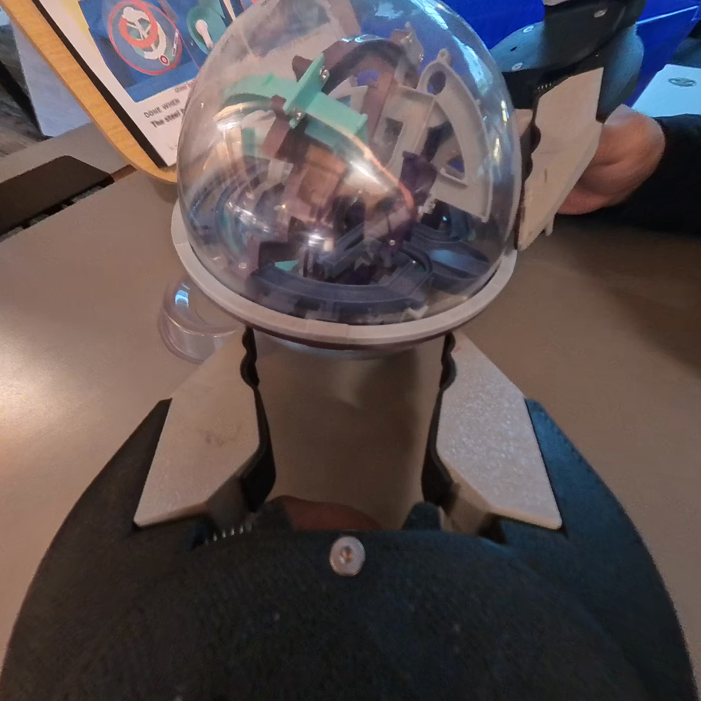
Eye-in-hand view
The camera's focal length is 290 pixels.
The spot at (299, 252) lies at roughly 9.3 cm from the camera.
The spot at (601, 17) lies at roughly 15.5 cm from the camera.
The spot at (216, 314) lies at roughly 23.0 cm from the camera.
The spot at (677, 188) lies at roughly 21.7 cm from the camera.
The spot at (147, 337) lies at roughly 21.9 cm from the camera.
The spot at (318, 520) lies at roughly 14.9 cm from the camera.
